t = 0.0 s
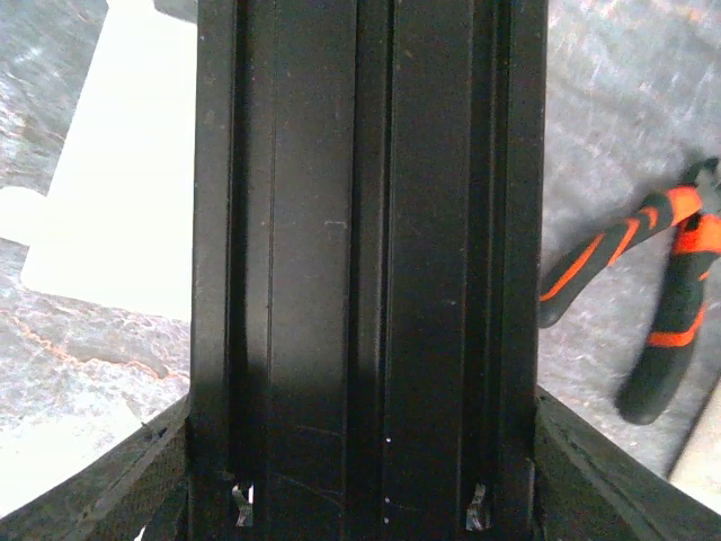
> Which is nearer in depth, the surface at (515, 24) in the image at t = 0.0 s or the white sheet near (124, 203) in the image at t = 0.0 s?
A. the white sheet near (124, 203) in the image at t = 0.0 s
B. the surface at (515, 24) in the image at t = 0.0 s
B
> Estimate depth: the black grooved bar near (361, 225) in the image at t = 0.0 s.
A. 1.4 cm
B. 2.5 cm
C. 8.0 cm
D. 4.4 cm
C
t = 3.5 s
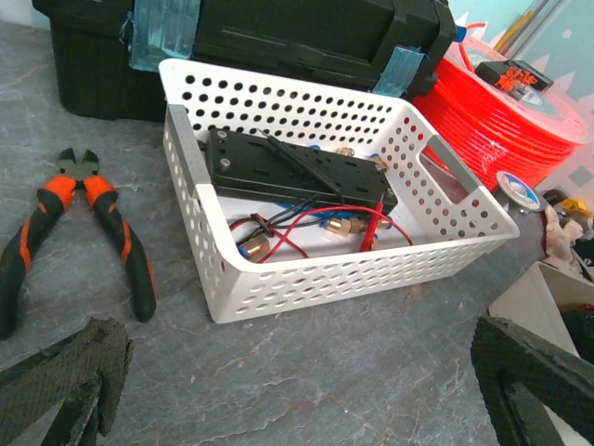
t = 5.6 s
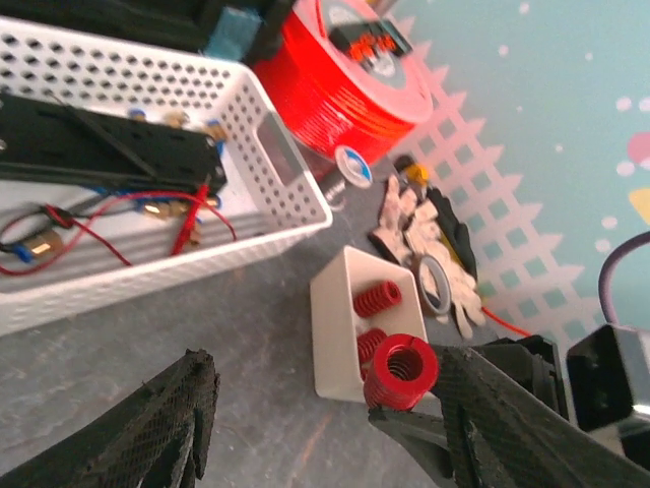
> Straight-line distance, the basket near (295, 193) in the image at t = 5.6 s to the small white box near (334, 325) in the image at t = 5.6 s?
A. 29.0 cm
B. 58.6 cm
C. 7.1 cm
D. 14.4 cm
D
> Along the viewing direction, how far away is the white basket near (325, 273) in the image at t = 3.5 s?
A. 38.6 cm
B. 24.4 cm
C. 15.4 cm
B
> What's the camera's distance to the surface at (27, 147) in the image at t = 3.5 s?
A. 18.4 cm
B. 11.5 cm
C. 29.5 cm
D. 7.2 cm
C
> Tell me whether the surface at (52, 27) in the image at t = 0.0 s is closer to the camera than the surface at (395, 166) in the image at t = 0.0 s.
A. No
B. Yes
A
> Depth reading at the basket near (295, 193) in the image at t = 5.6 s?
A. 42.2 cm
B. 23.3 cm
A
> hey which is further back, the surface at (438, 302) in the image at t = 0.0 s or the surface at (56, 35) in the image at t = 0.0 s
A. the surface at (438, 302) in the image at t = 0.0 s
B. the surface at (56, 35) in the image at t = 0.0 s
B
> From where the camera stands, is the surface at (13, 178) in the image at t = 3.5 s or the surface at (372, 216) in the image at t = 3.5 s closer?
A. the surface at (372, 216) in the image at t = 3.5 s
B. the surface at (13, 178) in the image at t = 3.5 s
B
